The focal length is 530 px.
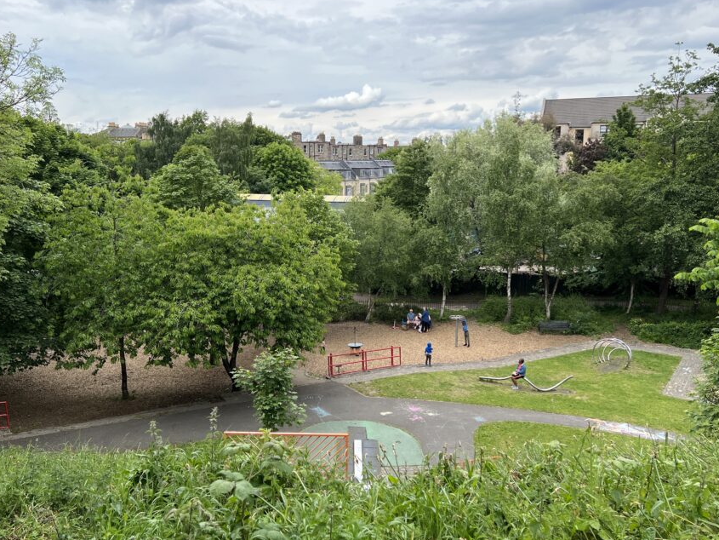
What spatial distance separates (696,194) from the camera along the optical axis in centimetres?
2223

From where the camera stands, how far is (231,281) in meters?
14.6

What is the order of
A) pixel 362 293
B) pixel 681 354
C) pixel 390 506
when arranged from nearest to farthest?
1. pixel 390 506
2. pixel 681 354
3. pixel 362 293

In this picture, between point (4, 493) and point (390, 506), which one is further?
point (4, 493)

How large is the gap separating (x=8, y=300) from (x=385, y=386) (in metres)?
11.5

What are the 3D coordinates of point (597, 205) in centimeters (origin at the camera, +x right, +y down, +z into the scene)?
(1097, -295, 2472)

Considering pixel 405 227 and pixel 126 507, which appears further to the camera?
pixel 405 227

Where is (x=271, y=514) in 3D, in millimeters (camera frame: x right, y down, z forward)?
(-645, 1799, 3838)

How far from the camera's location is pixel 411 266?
26.5m

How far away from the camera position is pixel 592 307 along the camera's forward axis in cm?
2778

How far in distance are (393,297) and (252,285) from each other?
49.7 feet

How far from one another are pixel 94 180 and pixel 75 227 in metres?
5.64

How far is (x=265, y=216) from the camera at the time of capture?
16.8 m

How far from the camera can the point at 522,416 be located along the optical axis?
14.9 m

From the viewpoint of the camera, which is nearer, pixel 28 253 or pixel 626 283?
pixel 28 253

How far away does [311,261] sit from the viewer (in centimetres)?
1649

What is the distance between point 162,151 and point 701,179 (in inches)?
1618

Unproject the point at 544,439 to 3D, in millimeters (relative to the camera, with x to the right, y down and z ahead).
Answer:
(4529, 4132, 12975)

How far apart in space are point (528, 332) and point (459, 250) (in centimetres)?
514

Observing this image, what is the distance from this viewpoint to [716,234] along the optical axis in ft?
33.6

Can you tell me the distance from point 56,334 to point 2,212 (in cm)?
398

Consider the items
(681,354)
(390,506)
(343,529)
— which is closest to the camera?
(343,529)

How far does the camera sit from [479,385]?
58.5ft
